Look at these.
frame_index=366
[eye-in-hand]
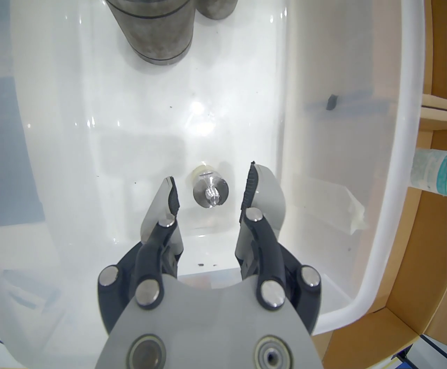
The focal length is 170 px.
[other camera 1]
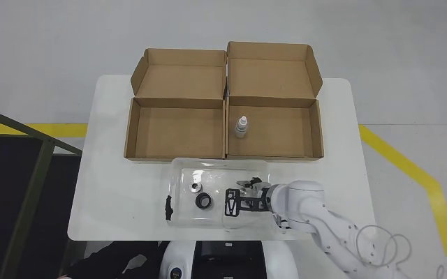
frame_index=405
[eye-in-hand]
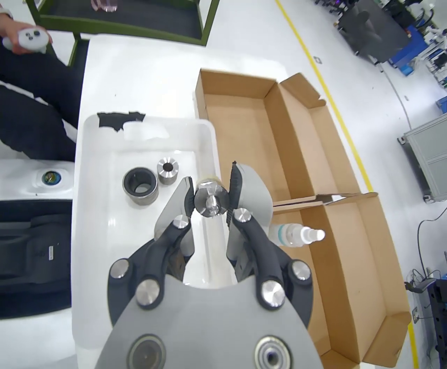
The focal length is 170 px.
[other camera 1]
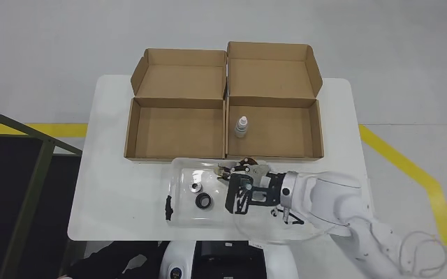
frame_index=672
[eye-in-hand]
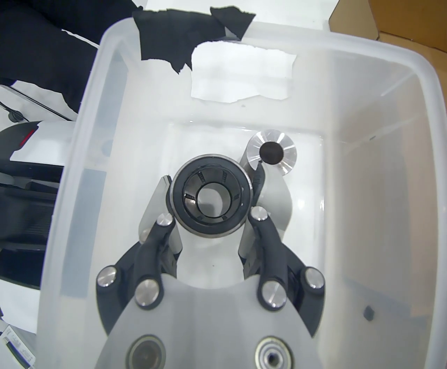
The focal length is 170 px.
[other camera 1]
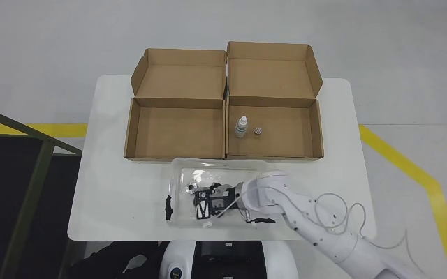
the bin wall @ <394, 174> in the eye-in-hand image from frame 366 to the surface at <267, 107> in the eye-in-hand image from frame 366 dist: 0.11 meters
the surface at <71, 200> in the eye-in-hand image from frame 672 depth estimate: 0.08 meters
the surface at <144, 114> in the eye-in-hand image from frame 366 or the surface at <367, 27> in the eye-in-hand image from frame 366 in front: the surface at <367, 27> in the eye-in-hand image from frame 366
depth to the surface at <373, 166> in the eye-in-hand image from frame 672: 0.12 meters
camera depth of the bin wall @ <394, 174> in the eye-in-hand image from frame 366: 0.08 meters
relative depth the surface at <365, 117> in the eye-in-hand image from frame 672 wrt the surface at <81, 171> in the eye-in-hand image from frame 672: 0.04 meters
